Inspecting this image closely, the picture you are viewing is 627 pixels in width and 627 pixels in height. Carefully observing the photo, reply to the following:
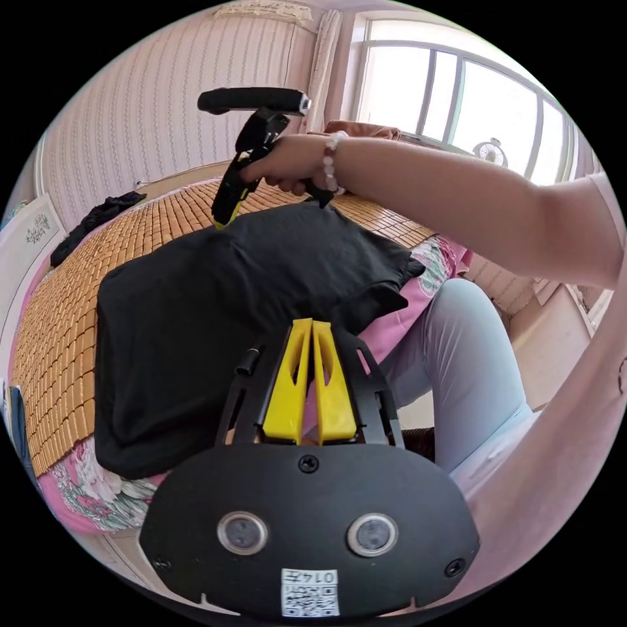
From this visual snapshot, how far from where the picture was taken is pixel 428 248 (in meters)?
0.368

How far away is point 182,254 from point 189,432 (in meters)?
0.238

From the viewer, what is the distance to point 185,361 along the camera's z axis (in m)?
0.141

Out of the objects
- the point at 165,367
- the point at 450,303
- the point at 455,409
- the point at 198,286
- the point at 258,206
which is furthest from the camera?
the point at 258,206

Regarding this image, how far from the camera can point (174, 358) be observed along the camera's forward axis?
0.140 m

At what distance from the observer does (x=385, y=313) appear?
0.697ft

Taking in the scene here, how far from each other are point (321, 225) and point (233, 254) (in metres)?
0.165

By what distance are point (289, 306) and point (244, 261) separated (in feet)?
0.321

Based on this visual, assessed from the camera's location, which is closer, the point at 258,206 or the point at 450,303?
the point at 450,303

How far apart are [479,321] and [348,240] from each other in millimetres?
296

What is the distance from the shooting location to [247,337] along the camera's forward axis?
0.167m

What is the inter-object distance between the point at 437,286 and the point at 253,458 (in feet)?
1.368

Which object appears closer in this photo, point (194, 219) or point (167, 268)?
point (167, 268)

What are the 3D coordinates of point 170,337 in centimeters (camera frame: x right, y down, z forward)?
(-14.7, 1.8, 15.0)

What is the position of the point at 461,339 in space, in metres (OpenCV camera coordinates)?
(0.276, 0.037, 0.284)

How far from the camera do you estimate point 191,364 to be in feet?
0.463

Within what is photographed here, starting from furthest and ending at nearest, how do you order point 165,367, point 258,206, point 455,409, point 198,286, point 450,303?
point 258,206
point 450,303
point 455,409
point 198,286
point 165,367

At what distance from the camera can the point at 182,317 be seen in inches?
6.53

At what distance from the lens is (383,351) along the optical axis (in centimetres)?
23.4

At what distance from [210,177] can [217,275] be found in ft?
3.266

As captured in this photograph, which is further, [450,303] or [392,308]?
[450,303]

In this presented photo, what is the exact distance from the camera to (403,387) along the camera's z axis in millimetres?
429

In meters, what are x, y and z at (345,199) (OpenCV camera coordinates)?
(0.090, -0.375, 0.498)
